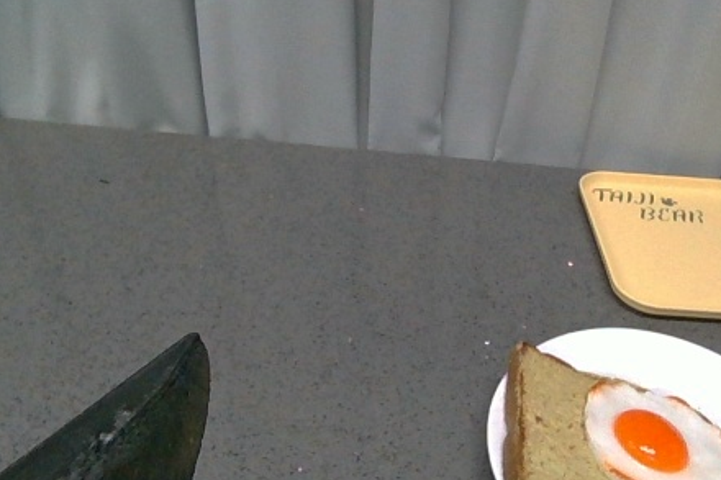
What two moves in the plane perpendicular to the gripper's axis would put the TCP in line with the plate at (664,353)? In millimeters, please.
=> 164 millimeters to the right, 232 millimeters down.
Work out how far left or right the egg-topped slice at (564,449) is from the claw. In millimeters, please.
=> 71 millimeters to the right.
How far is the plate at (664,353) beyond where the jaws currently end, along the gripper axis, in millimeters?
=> 276 millimeters.
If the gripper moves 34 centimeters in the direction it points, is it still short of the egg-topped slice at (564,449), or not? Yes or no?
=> No.
